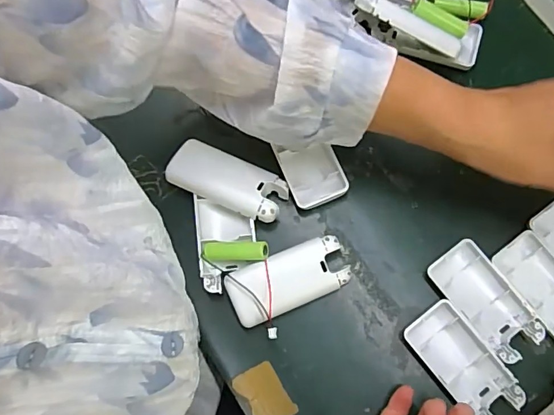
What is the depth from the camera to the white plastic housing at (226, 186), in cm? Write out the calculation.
Edges: (168, 162), (278, 211)
Physical size across the line of sight ≈ 9.9 cm
Size in pixels = sqrt((278 - 168)^2 + (211 - 162)^2) = 120 px
Focal length ≈ 460 px
Depth = focal length * physical size / size in pixels = 460 * 9.9 / 120 = 38.0 cm
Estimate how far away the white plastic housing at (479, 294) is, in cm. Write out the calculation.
Edges: (453, 247), (538, 345)
Physical size across the line of sight ≈ 10.1 cm
Size in pixels = sqrt((538 - 453)^2 + (345 - 247)^2) = 130 px
Depth = focal length * physical size / size in pixels = 460 * 10.1 / 130 = 35.7 cm
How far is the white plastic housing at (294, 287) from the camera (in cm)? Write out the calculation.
Edges: (230, 301), (342, 250)
Physical size across the line of sight ≈ 9.5 cm
Size in pixels = sqrt((342 - 230)^2 + (301 - 250)^2) = 123 px
Depth = focal length * physical size / size in pixels = 460 * 9.5 / 123 = 35.5 cm
